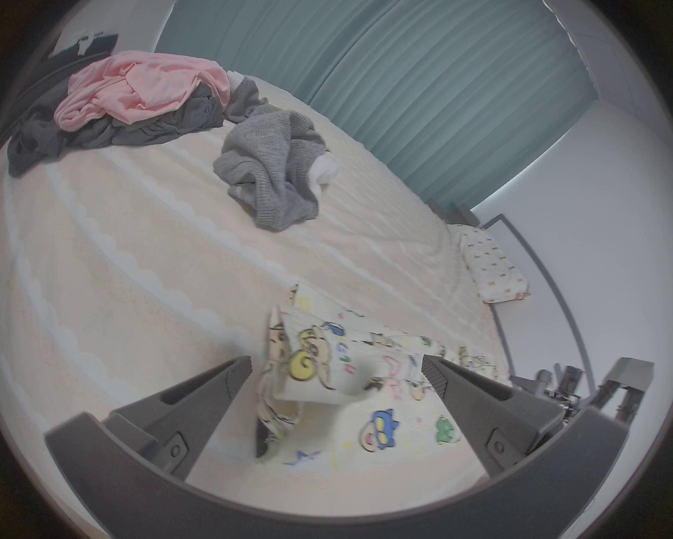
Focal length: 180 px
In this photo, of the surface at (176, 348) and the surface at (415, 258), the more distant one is the surface at (415, 258).
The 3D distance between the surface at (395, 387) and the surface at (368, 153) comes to 1135 mm.
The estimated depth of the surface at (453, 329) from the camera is 388 mm.
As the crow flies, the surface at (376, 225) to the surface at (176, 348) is 399 mm.
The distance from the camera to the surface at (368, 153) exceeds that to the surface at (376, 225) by 552 mm.
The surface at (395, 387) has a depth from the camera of 173 mm.
